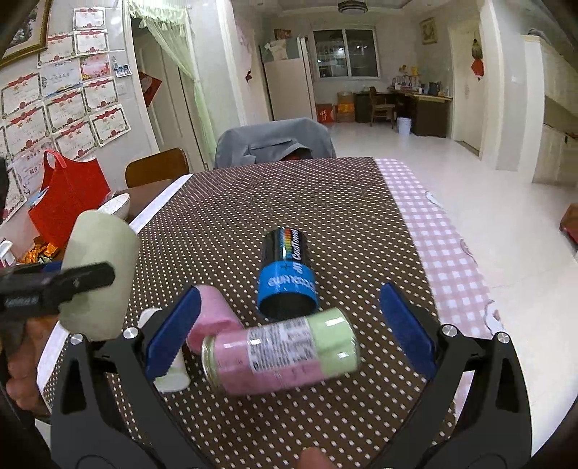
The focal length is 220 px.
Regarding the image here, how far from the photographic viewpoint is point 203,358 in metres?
0.15

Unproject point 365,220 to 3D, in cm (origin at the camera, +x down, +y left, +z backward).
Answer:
(-0.5, -13.3, -37.6)

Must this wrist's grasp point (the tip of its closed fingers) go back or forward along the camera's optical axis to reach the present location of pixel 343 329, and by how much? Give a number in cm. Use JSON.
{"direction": "forward", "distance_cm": 3.6}

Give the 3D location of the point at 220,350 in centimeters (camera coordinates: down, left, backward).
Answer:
(10.7, 5.8, -16.0)

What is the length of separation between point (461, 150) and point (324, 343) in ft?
11.99

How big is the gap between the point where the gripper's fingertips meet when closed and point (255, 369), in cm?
8.8

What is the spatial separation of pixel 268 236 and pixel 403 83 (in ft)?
16.73

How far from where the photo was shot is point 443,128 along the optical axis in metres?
2.92

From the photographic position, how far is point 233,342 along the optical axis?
167mm

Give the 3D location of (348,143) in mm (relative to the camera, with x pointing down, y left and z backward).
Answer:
(-1162, -843, -3022)

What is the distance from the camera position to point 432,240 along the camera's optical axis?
1.011ft

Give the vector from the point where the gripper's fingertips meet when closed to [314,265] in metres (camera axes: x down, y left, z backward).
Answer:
(0.024, -0.035, -0.186)

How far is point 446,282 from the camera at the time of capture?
0.24 m

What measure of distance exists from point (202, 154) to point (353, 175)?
2.15 meters

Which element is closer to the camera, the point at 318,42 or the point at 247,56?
the point at 247,56

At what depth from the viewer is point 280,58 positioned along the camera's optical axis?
2867mm

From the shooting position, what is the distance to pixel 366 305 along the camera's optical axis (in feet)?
0.80

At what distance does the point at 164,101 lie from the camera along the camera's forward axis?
5.899 feet

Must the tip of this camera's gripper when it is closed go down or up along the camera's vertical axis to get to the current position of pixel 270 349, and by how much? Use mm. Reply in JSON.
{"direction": "down", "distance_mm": 65}

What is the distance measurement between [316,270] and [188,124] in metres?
2.32

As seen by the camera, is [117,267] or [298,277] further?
[298,277]

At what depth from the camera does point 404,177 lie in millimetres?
487

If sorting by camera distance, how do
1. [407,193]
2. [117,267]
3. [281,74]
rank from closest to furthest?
[117,267]
[407,193]
[281,74]

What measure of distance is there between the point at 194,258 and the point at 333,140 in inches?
127.58

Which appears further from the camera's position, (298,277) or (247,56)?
(247,56)

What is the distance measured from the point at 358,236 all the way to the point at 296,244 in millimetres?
129

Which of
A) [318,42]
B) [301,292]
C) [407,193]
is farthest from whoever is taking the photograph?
[318,42]
